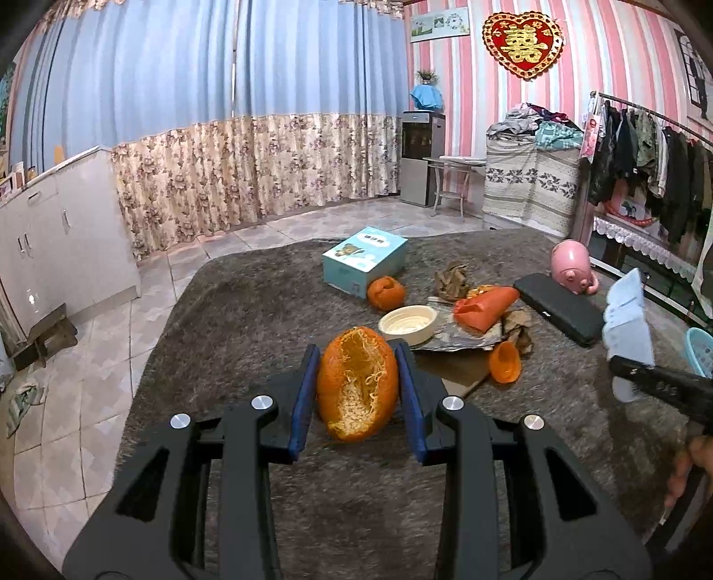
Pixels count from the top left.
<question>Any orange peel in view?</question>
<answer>Yes.</answer>
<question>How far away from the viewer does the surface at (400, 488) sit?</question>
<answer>154 mm.</answer>
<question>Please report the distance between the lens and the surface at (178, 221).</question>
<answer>1813 mm.</answer>
